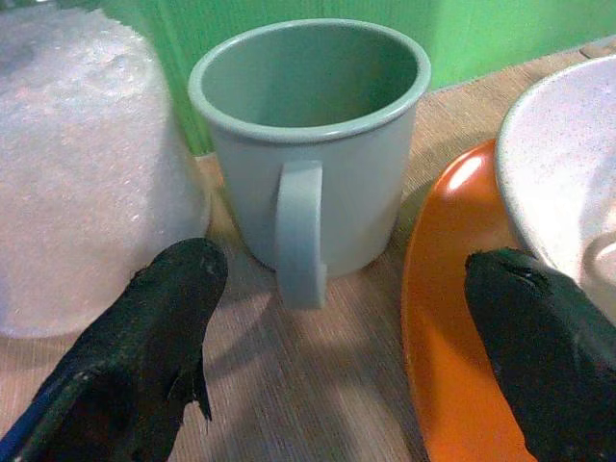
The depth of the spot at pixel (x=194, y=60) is 20.2 centimeters.
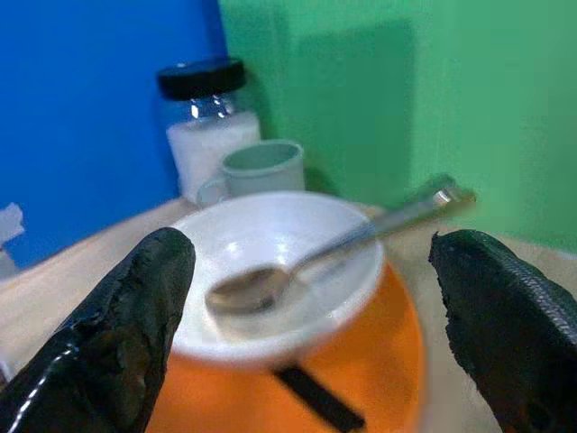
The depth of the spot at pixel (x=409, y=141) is 35.2 centimeters.
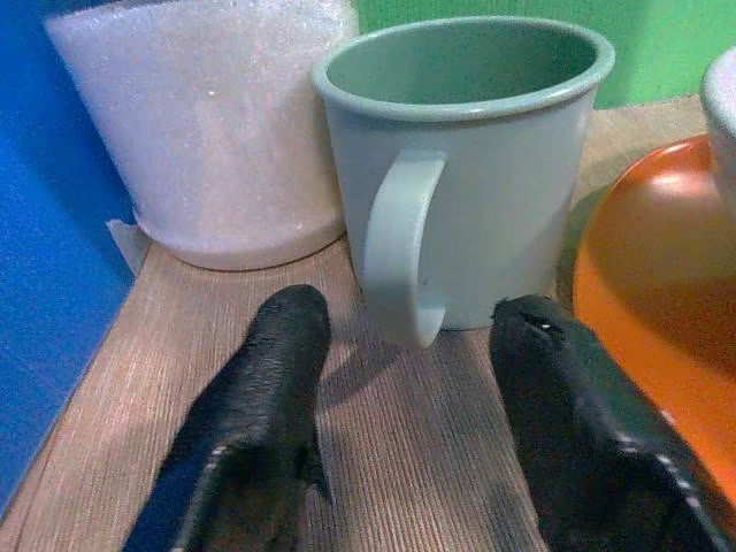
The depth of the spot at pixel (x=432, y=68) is 17.6 centimeters.
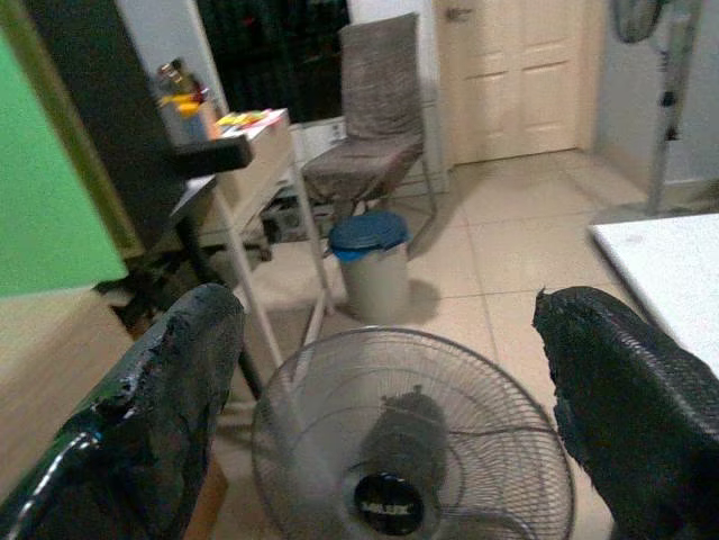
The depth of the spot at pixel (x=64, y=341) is 44.9 centimeters.
